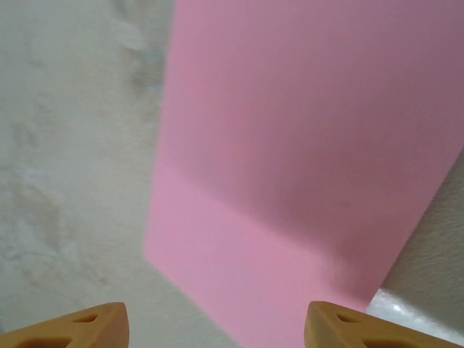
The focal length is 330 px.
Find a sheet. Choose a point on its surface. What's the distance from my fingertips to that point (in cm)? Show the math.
Where the fingertips would meet: pixel (217, 316), depth ≈ 9.4 cm
Sheet: pixel (309, 150), depth ≈ 10.3 cm
Ahead = object depth - fingertip depth = 10.3 - 9.4 = 0.9 cm
Right of the fingertips ≈ 2.9 cm
Down from the fingertips ≈ -4.9 cm
Straight-line distance = √(ahead² + right² + down²) = √(0.9² + 2.9² + (-4.9)²) = 5.8 cm
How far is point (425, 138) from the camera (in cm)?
8.4
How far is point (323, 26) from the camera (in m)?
0.092
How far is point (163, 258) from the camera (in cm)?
15.9
